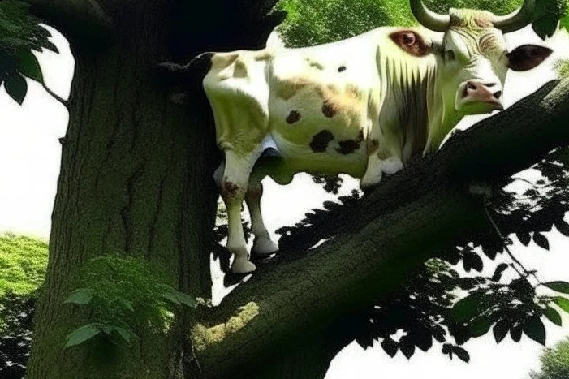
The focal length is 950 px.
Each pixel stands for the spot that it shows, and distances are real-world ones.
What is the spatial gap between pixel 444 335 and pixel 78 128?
7.40 ft

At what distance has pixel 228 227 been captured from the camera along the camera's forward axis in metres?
4.38

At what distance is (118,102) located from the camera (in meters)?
4.67

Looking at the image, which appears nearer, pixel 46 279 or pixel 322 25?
pixel 46 279

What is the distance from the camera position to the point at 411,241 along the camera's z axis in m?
3.92

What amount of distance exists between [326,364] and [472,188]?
128cm

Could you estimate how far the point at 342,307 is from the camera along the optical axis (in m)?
4.00

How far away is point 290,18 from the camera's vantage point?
7296mm

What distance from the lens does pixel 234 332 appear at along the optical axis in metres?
3.98

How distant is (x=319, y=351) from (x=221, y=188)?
929 millimetres

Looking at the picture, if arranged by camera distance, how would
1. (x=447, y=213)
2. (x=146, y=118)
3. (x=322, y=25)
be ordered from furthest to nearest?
(x=322, y=25)
(x=146, y=118)
(x=447, y=213)

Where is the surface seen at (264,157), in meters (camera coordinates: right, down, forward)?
(-0.10, -0.15, 4.43)

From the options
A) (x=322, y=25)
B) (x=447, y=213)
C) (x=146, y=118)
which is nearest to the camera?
(x=447, y=213)

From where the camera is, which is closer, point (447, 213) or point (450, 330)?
point (447, 213)

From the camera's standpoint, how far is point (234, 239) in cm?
436

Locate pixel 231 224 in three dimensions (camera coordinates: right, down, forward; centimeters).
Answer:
(-24, 16, 436)

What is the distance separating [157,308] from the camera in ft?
12.0

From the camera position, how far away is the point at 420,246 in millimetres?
3950

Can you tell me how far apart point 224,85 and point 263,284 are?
93 centimetres

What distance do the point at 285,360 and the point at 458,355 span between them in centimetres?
131

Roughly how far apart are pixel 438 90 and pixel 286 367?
4.64 feet

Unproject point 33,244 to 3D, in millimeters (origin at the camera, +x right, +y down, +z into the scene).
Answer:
(-2002, 440, 7459)
